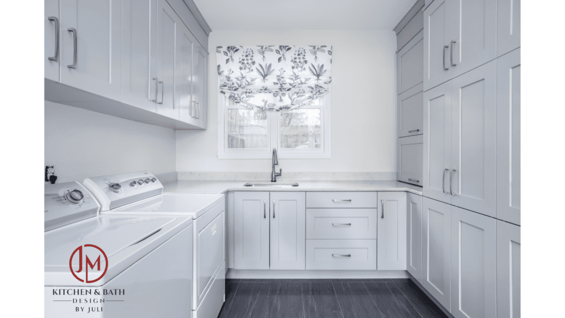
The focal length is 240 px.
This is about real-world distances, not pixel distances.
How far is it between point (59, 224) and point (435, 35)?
7.93 feet

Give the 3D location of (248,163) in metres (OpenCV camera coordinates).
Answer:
(-0.39, 0.05, 2.83)

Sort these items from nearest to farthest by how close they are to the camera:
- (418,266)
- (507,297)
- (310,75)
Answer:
1. (507,297)
2. (418,266)
3. (310,75)

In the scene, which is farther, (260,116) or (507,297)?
(260,116)

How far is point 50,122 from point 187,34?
133cm

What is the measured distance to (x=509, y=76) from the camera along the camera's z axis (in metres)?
1.16

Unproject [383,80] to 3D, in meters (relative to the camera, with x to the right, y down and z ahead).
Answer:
(1.15, -0.89, 2.79)

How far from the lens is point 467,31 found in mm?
1440

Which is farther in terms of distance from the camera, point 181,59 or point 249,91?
point 249,91

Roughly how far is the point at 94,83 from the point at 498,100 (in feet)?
6.26

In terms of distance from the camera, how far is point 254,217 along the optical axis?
221cm

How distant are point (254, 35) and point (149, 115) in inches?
64.6

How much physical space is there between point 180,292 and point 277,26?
264 centimetres

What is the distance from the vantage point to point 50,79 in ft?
2.85

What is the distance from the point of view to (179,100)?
1.99 meters

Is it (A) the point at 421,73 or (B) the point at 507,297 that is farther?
(A) the point at 421,73

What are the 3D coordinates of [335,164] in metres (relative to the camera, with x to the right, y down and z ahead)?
(0.61, 0.07, 2.81)

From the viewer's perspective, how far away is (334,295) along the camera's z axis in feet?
6.66

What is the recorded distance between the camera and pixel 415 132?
2.32 metres

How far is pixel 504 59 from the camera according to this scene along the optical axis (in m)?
1.19

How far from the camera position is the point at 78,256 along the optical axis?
0.68 metres

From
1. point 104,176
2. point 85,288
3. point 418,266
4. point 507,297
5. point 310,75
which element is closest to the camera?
point 85,288

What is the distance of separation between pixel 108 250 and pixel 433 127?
199 centimetres
